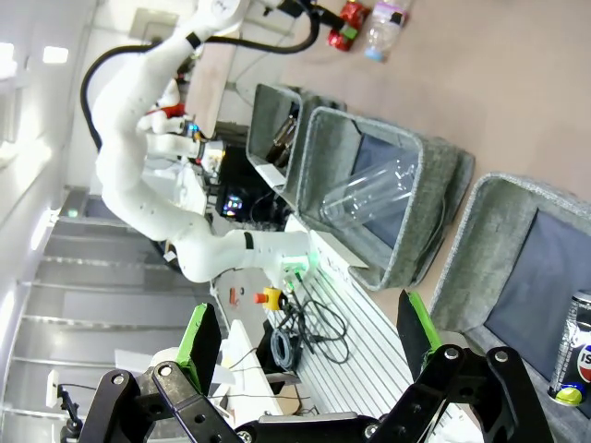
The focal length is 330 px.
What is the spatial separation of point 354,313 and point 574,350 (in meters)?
0.614

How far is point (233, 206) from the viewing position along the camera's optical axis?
2.687 meters

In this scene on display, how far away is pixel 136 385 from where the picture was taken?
9.2cm

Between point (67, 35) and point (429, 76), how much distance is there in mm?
5238

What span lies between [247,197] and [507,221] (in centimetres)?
230.3

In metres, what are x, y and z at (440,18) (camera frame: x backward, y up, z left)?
(-0.459, 0.356, -0.247)

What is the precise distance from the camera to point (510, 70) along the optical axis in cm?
35.8

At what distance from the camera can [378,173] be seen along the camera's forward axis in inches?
22.80

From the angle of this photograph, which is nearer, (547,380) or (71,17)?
(547,380)

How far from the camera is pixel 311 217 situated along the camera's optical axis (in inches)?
26.33

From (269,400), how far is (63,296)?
11.210 feet

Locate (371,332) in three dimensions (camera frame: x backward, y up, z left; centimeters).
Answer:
(-76.5, -25.0, -18.0)

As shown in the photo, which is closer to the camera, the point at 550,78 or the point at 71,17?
the point at 550,78

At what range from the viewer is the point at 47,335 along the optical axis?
2678 mm

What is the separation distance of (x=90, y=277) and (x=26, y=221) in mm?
1098

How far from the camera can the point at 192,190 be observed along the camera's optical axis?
7.403 ft

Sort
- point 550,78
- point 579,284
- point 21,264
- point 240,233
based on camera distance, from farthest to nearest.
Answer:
point 21,264 → point 240,233 → point 550,78 → point 579,284

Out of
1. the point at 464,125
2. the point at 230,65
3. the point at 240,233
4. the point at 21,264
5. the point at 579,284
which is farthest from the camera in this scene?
the point at 21,264

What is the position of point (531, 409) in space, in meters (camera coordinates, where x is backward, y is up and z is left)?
(-0.066, -0.050, -0.065)

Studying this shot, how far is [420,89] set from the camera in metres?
0.510

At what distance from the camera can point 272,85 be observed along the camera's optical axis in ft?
2.566

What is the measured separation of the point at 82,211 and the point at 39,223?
100.5cm
